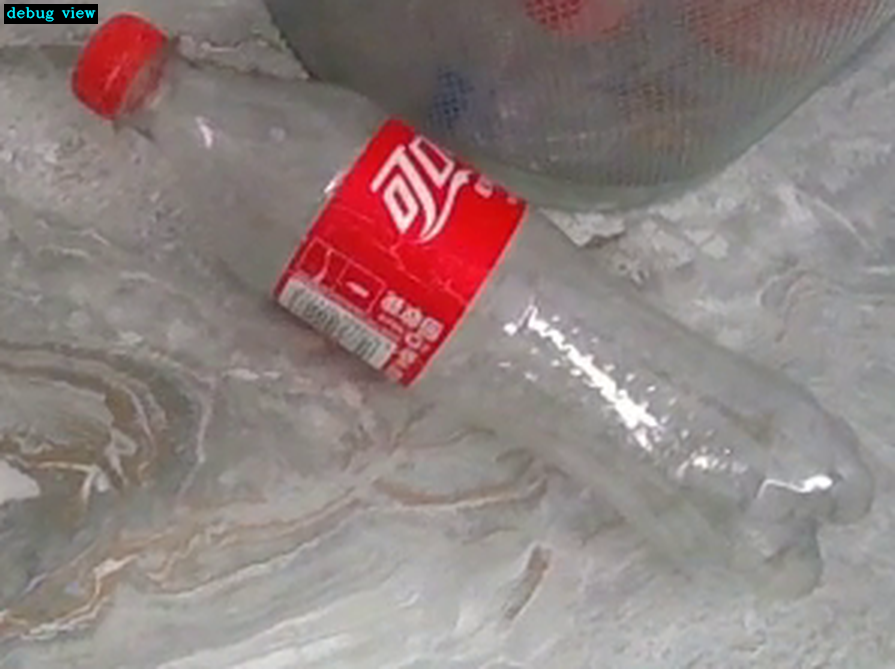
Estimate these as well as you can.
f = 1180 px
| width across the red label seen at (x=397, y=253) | 46 mm |
